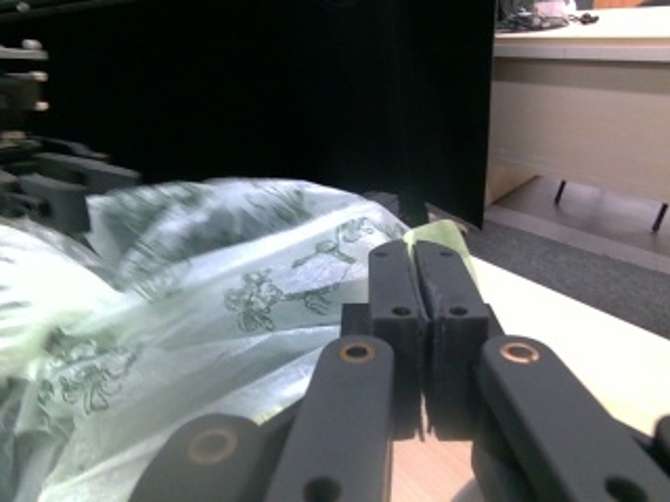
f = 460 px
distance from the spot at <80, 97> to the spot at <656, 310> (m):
1.73
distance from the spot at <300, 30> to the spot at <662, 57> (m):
1.09
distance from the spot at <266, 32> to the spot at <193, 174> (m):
0.50
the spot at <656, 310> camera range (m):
1.32
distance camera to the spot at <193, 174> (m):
1.46
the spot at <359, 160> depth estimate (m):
1.86
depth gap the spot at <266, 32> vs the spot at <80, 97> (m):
0.26
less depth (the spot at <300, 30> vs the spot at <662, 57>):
spot at <662, 57>
